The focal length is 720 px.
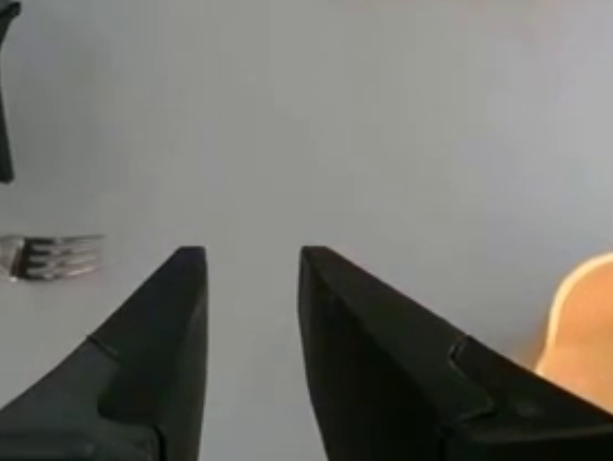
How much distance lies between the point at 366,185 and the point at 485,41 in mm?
127

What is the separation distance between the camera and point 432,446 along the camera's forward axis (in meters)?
0.07

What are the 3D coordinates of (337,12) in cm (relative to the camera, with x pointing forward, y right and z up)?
(41.4, 1.8, 12.7)

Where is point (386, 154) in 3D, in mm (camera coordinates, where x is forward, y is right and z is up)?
(377, 40, 40)

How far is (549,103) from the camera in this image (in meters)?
0.41

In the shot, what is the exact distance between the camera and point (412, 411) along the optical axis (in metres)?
0.07

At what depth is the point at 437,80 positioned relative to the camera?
1.328 ft

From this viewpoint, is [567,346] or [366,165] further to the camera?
[366,165]

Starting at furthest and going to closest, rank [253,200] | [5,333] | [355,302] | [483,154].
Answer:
[483,154] > [253,200] > [5,333] > [355,302]

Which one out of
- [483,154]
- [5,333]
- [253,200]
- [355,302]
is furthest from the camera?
[483,154]

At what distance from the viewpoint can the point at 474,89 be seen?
406mm

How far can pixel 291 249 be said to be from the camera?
1.128ft

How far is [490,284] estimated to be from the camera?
0.36m

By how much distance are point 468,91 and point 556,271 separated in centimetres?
10.7

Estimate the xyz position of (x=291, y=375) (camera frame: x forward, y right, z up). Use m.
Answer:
(0.319, -0.008, -0.062)

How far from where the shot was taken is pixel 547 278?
36.3 cm

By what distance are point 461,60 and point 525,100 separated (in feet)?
0.13

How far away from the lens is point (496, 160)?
38.9 cm

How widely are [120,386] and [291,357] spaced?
26.1 cm

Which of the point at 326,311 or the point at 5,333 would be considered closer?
the point at 326,311

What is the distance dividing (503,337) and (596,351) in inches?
1.48

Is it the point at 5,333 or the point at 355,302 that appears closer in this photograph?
the point at 355,302

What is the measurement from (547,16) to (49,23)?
292mm
